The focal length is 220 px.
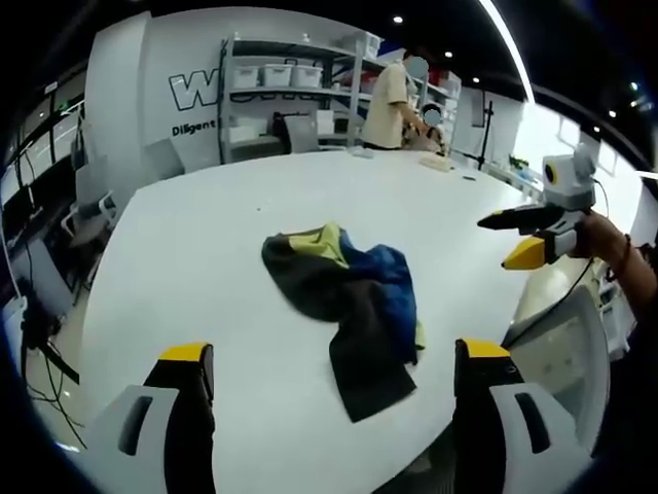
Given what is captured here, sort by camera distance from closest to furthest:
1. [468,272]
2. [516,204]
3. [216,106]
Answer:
1. [468,272]
2. [516,204]
3. [216,106]

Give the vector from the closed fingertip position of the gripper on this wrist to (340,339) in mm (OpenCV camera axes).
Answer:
(10, 57, 115)

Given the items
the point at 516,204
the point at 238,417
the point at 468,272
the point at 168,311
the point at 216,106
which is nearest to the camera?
the point at 238,417

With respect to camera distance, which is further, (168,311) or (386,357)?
(168,311)

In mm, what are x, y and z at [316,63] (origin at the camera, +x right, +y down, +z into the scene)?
(-247, -2544, 2226)

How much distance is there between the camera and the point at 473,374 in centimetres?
6.5

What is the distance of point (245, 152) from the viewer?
2049 millimetres

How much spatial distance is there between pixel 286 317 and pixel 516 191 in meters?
1.848

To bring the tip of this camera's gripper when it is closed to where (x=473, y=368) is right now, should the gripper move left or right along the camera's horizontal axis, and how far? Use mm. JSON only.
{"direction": "right", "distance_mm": 61}

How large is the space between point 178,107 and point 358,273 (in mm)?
2649

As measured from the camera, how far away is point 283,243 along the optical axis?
1.247ft

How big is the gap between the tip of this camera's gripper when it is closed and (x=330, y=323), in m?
0.174

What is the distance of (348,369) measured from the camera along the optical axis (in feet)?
0.711

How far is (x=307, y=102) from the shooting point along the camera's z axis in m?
2.494

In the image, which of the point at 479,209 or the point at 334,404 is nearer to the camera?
the point at 334,404

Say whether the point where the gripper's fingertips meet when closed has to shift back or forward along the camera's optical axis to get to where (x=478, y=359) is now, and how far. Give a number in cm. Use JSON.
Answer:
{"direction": "back", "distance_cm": 5.3}

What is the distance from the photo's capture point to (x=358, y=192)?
689mm

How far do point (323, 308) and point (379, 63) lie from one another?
301.5 cm

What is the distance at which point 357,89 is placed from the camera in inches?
83.05

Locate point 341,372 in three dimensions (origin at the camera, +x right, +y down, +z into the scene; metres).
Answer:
(0.009, 0.139, 0.216)

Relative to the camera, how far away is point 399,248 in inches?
17.79

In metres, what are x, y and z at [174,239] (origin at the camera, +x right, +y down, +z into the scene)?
(-0.375, -0.019, 0.413)

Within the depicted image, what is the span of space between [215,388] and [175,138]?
262.6cm

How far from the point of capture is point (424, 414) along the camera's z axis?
18.3 centimetres

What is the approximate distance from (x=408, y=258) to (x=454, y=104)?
511.4 centimetres

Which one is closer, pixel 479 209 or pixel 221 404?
pixel 221 404

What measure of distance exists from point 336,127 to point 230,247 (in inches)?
107.62
